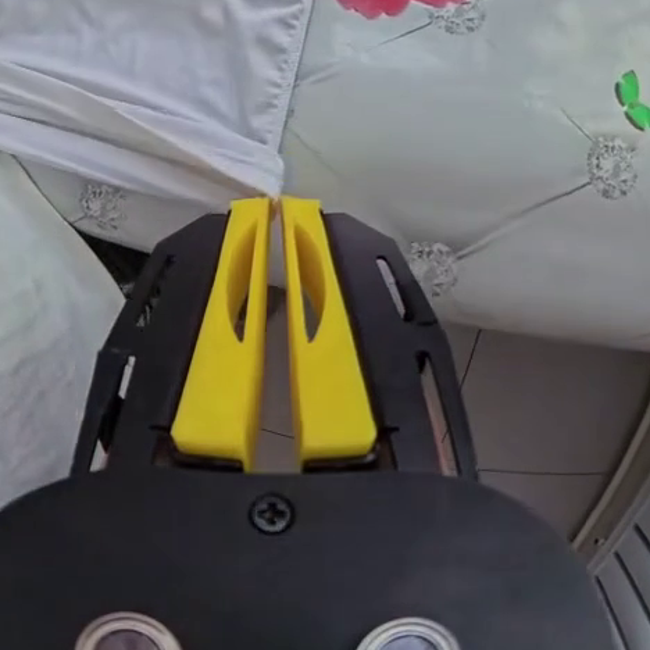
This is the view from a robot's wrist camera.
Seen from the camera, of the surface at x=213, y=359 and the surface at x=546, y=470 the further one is the surface at x=546, y=470.
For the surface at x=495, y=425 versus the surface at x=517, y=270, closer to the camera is the surface at x=517, y=270.
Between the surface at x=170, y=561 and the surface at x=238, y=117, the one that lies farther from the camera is the surface at x=238, y=117.
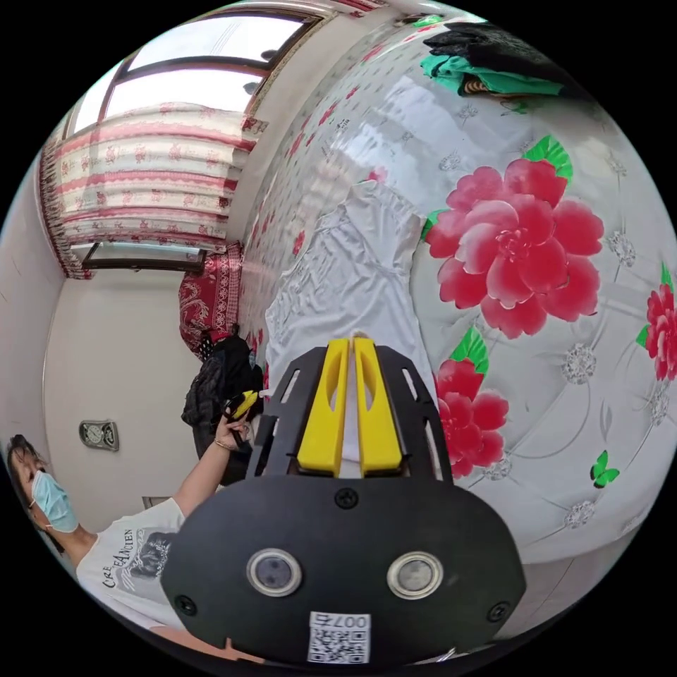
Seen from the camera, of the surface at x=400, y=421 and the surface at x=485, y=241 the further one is the surface at x=485, y=241.
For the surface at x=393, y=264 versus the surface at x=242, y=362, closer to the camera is the surface at x=393, y=264.
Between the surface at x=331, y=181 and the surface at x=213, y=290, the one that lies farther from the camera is the surface at x=213, y=290.
